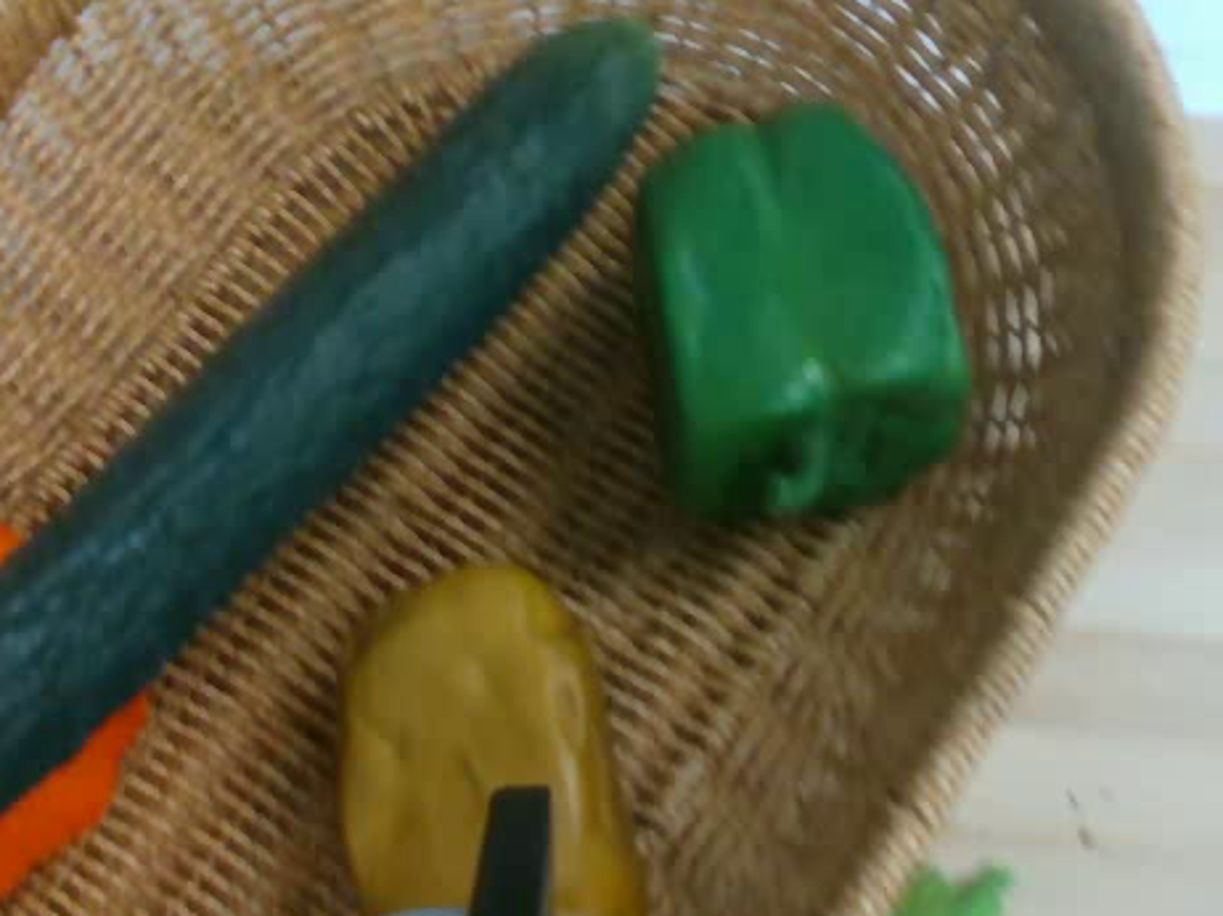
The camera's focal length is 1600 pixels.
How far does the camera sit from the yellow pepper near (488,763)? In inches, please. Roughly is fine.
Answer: 12 in.
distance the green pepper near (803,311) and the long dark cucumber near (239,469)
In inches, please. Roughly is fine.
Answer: 5 in.
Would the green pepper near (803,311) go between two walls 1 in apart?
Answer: Nope.
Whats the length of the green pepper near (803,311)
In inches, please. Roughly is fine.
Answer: 3 in.
